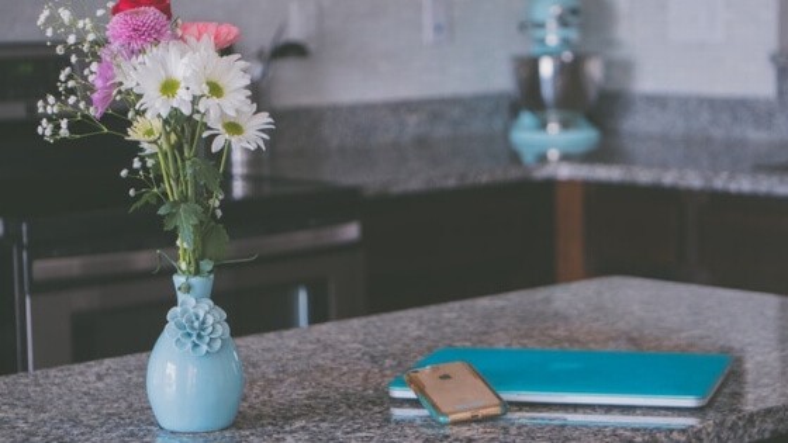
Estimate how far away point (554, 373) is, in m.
2.00
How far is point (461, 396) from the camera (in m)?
1.90
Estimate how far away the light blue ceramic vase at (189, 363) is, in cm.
183.3
